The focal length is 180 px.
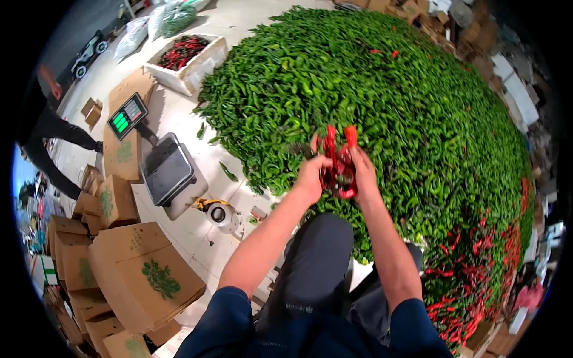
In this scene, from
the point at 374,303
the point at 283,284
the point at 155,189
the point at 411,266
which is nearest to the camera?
the point at 411,266

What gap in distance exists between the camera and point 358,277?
756 millimetres

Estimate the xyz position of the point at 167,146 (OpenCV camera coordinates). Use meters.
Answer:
(-0.658, -0.181, 0.797)

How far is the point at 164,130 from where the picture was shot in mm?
922

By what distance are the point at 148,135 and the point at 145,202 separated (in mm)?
412

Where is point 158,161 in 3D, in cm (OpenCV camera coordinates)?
(-71.4, -10.6, 78.8)

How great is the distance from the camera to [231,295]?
0.848ft

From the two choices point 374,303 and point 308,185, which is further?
point 374,303

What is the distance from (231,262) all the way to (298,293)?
6.55 inches

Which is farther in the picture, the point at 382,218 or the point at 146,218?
the point at 146,218

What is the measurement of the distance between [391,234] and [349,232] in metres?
0.099

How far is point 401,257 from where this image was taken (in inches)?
12.42

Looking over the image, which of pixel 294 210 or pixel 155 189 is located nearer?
pixel 294 210

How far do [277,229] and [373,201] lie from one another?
0.725 feet

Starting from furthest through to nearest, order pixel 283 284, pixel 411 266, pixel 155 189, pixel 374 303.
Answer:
pixel 155 189, pixel 374 303, pixel 283 284, pixel 411 266

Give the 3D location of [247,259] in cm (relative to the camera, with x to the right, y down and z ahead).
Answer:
(-8.5, 15.1, 32.0)

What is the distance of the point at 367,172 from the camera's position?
1.312ft

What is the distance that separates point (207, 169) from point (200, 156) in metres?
0.096

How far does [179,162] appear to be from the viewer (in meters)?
0.790

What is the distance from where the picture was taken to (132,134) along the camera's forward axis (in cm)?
78.6

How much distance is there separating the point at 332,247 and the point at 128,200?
1.129 meters

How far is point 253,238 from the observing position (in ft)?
1.134

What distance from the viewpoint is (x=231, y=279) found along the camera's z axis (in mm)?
297
